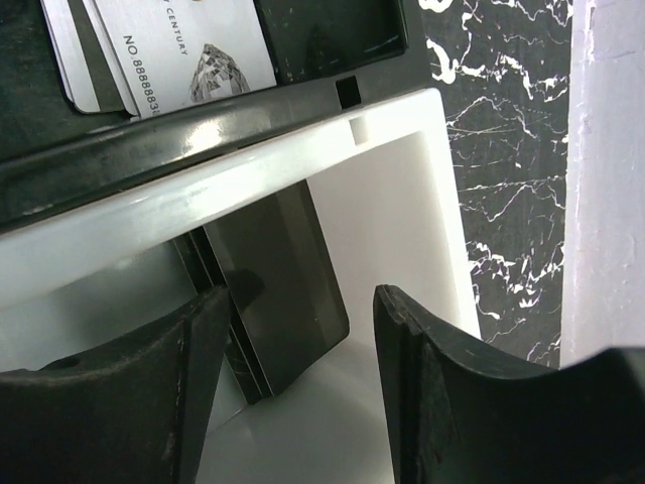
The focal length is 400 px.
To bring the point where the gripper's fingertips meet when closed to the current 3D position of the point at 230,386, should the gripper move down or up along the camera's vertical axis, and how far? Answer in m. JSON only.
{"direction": "down", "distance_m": 0.045}

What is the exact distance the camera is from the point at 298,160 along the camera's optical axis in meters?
0.091

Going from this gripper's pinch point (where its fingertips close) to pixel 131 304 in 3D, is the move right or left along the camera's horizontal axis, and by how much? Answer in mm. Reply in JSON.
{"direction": "left", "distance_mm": 63}

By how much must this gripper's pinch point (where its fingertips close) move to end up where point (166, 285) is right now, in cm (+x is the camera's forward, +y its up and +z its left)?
(0.3, 0.1, 5.2)

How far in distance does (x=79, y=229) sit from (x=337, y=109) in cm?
6.2

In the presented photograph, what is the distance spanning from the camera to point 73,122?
127mm

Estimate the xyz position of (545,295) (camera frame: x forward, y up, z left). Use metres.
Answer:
(0.357, -0.045, -0.202)

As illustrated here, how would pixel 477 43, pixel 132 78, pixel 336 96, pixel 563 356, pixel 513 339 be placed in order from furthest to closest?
pixel 563 356 > pixel 513 339 > pixel 477 43 > pixel 132 78 > pixel 336 96

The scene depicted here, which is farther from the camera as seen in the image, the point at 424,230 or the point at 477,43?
the point at 477,43

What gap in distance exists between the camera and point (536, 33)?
302 millimetres

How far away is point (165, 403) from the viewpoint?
0.083 metres

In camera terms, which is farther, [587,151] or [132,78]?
[587,151]

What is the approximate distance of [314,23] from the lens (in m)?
0.133

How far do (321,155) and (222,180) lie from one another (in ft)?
0.084

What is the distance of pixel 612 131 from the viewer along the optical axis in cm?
34.9

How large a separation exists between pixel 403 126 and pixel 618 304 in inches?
14.80

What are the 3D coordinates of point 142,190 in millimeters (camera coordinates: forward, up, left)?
(72, 10, 33)

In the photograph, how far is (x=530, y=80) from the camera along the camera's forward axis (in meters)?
0.303

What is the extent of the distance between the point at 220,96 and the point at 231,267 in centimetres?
6.4

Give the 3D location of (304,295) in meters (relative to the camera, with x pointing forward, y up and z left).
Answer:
(0.183, -0.023, 0.008)

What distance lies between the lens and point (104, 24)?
0.387 ft

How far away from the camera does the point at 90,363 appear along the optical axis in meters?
0.072

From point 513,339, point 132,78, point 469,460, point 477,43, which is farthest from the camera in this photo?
point 513,339

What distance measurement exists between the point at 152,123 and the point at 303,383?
138 millimetres

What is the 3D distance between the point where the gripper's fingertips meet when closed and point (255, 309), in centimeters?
2.7

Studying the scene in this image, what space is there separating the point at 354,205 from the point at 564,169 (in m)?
0.293

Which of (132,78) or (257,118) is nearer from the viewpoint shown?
(257,118)
